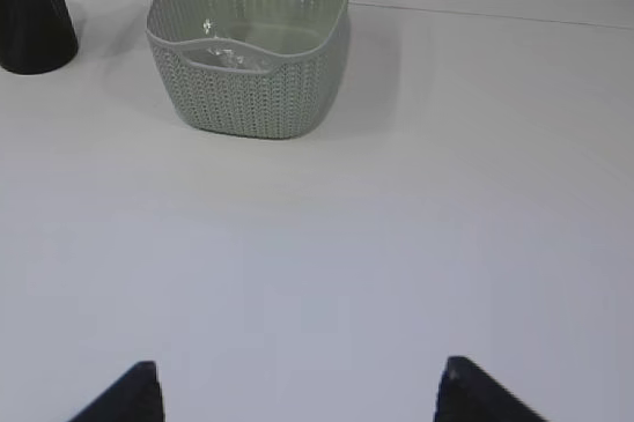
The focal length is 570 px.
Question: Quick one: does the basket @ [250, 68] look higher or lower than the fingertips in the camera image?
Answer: The basket @ [250, 68] is higher in the camera image.

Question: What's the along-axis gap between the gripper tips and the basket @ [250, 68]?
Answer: Roughly 36.9 centimeters ahead of the tips.

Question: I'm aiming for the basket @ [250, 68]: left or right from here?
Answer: Left.

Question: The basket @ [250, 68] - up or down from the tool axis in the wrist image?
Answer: That's a move up.

